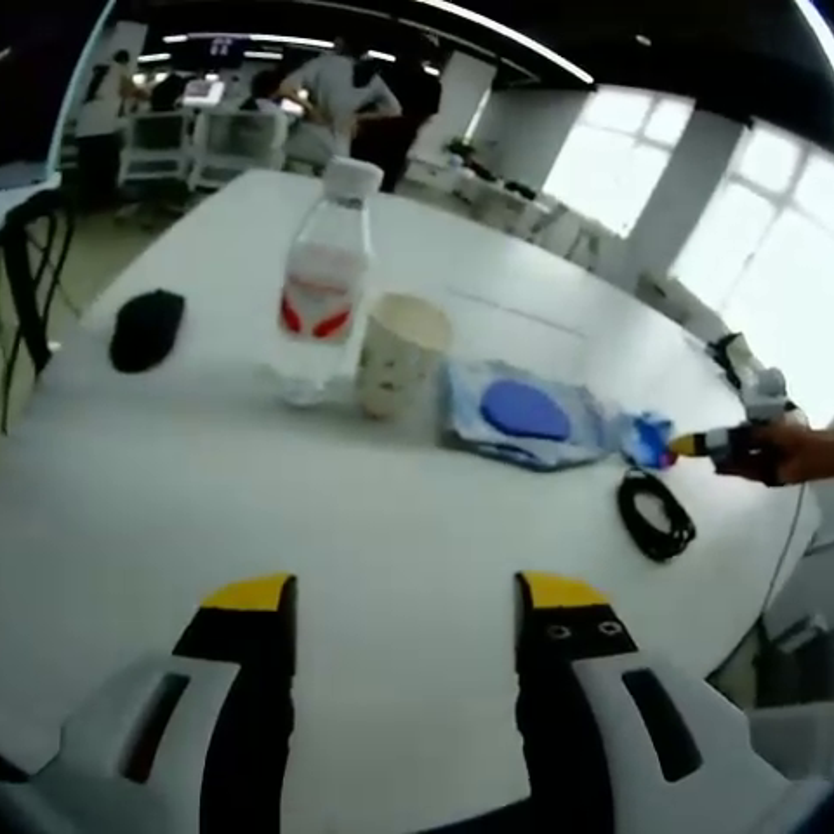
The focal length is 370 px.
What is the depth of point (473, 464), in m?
0.294
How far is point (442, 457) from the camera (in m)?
0.289
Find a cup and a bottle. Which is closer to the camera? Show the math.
Cup: at (407, 337), depth ≈ 23.5 cm
Bottle: at (330, 256), depth ≈ 19.6 cm
Compare the depths: 19.6 < 23.5
Closer to the camera: bottle
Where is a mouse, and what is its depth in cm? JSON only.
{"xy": [145, 334], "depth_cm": 24.1}
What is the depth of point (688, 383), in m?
0.763
